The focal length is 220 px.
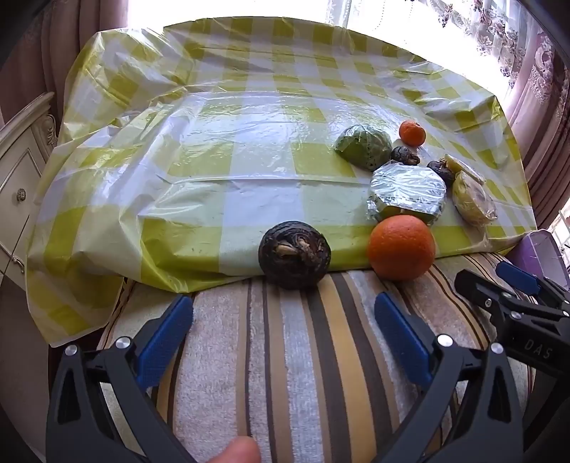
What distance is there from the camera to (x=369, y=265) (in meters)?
0.138

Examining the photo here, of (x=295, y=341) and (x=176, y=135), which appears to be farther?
(x=176, y=135)

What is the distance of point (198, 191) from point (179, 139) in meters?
0.090

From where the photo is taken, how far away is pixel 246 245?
0.137 metres

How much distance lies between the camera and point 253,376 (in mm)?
85

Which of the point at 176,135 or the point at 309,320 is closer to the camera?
the point at 309,320

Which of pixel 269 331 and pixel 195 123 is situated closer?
pixel 269 331

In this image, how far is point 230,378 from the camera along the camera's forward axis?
8.3 cm

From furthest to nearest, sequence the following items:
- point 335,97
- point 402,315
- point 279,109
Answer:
point 335,97, point 279,109, point 402,315

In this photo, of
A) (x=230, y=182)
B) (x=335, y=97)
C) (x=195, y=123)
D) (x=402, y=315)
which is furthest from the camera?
(x=335, y=97)

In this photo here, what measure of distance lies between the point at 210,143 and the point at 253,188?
0.086 metres

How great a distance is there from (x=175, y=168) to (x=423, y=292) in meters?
0.217

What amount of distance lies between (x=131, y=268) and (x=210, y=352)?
0.224 feet

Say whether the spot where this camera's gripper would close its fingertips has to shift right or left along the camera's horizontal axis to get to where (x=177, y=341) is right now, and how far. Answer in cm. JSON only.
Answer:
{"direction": "left", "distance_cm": 5.0}

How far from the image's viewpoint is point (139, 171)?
0.143 meters

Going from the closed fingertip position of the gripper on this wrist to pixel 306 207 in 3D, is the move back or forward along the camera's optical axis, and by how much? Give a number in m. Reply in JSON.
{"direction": "forward", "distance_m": 0.031}

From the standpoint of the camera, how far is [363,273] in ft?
0.438

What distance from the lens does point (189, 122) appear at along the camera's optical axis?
230mm

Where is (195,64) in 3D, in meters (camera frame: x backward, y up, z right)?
(-0.364, 0.393, -0.206)

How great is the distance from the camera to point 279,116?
10.03 inches

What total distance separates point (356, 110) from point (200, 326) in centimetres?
36.7

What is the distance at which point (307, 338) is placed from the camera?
0.100 meters

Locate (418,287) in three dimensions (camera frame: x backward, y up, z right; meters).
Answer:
(-0.122, -0.035, 0.088)

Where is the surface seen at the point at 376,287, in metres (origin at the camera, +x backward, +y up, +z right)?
(-0.125, -0.033, 0.057)

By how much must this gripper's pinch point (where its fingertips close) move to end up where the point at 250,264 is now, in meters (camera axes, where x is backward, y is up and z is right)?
(-0.001, 0.016, -0.020)

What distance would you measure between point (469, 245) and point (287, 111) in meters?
0.276

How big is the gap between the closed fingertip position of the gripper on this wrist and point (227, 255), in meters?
0.041
